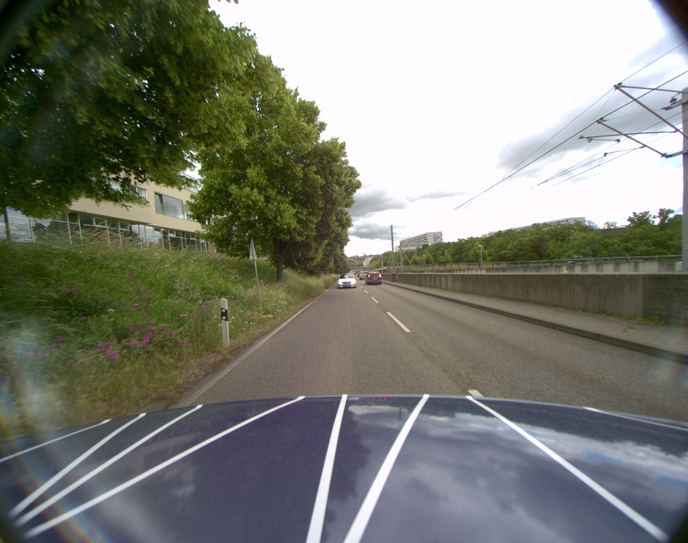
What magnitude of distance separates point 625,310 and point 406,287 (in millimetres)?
15767

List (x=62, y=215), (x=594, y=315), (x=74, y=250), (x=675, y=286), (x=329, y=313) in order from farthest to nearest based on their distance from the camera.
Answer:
(x=329, y=313) → (x=74, y=250) → (x=594, y=315) → (x=62, y=215) → (x=675, y=286)

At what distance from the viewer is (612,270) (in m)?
15.5

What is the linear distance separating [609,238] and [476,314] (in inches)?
2273

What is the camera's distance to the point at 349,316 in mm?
9192

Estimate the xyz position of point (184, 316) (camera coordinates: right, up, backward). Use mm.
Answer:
(-4056, -1057, -6076)

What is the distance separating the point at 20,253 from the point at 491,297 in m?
14.6

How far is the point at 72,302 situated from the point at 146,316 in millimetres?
1501

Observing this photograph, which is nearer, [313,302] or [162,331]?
[162,331]

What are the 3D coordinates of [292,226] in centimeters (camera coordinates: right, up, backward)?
(-271, 246, -1231)

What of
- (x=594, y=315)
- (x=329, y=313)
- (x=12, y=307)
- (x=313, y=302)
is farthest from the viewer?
(x=313, y=302)

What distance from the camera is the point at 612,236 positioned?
46020mm

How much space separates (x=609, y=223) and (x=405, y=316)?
2541 inches

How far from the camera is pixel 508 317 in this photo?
742cm

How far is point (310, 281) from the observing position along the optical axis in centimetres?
2400

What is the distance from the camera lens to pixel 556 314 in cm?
719

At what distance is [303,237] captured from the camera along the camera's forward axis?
538 inches

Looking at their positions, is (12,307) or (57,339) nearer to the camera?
(57,339)

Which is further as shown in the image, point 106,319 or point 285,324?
point 285,324

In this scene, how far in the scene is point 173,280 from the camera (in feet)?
28.0

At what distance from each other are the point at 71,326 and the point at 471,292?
14.0 m

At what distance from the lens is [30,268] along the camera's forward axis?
17.8ft

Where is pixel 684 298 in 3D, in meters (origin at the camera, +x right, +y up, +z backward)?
(6.55, -0.46, -4.66)
